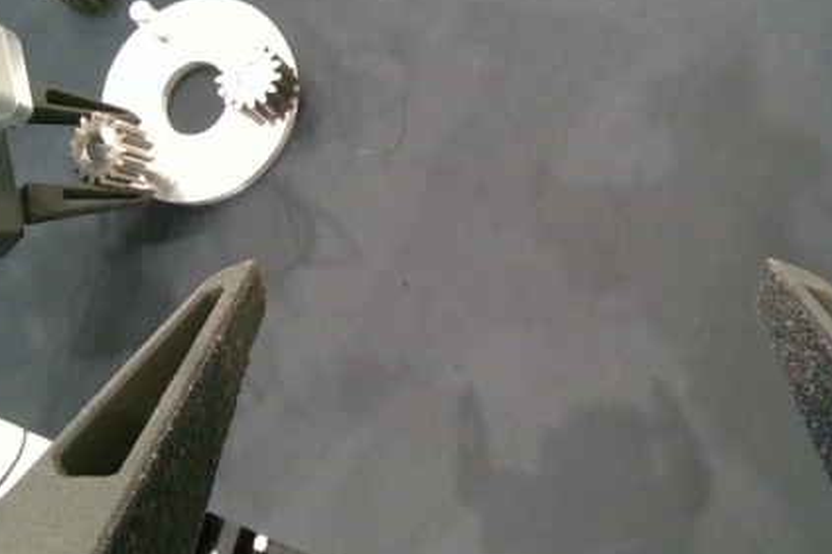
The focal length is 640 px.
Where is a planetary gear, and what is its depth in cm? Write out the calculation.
Location: (111, 148)
Opposite edges: (110, 186), (115, 117)
Apparent span = sqrt((115 - 110)^2 + (186 - 117)^2) = 69 px
True span ≈ 4.2 cm
Depth = focal length * true span / apparent span = 640 * 4.2 / 69 = 39.0 cm
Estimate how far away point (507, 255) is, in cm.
36.7
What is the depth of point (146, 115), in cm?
41.4
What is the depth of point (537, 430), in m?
0.35
